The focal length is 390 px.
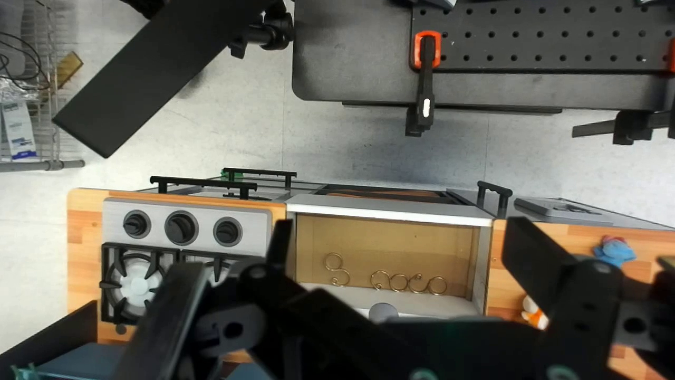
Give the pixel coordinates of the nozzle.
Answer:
(383, 312)

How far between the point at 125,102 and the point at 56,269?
62.83 inches

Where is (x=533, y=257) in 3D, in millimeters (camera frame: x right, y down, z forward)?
(70, 24, 138)

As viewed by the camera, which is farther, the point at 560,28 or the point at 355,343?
the point at 560,28

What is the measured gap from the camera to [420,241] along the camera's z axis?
0.708 m

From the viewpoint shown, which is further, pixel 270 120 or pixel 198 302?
pixel 270 120

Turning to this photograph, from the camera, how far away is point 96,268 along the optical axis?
0.711 meters

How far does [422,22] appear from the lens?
0.458m

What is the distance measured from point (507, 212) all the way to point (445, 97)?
0.324 metres

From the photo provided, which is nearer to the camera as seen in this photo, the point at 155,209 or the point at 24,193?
the point at 155,209

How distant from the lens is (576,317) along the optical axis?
3.42 inches

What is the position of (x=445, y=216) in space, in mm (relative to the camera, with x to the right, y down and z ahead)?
(183, 43, 649)

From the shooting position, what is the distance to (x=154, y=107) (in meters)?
0.219

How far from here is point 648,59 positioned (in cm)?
43.0

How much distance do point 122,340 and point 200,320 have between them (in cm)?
72.9

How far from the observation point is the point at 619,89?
44.7cm

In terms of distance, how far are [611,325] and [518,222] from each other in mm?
69

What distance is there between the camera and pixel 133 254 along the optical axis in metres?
0.679
